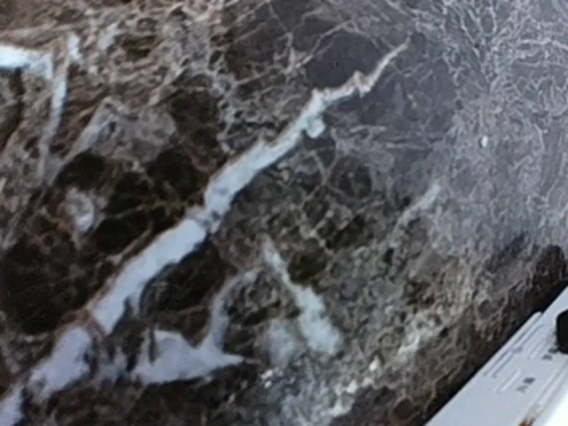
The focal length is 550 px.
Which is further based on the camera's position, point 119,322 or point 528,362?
point 528,362

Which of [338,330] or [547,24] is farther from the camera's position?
[547,24]

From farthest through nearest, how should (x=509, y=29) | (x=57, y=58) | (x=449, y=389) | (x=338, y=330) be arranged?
(x=509, y=29)
(x=449, y=389)
(x=338, y=330)
(x=57, y=58)

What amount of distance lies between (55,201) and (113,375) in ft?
0.092

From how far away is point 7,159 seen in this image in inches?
2.90

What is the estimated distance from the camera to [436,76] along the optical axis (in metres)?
0.133

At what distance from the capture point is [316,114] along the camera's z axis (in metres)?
0.109

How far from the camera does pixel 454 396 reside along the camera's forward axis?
0.122m

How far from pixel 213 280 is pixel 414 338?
56 millimetres

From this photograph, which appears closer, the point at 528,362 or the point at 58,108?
the point at 58,108

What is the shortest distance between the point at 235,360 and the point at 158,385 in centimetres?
1.6

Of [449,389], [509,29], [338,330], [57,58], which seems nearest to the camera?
[57,58]

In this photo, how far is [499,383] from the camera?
0.403 feet

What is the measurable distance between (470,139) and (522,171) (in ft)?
0.094

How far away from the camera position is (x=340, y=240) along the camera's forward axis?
0.366ft

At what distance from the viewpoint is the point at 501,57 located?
15.3 cm

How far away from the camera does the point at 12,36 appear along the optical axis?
0.074m

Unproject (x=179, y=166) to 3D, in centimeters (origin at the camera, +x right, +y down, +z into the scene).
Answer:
(-1.7, -0.8, 9.1)

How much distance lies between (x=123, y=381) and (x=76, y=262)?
0.066ft

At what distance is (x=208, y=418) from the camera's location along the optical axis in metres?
0.091

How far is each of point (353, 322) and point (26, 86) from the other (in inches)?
3.04

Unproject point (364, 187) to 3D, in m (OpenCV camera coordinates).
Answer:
(0.017, -0.006, 0.116)

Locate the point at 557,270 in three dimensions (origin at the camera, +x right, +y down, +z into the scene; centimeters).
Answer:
(9.3, 1.8, 17.2)
